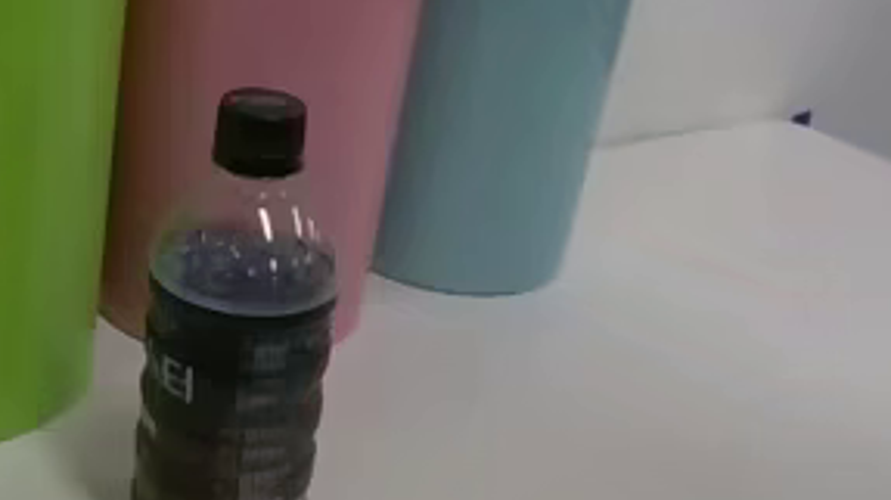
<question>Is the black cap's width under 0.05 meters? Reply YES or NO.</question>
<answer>YES</answer>
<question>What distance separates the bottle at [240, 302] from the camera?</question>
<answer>0.411 meters</answer>
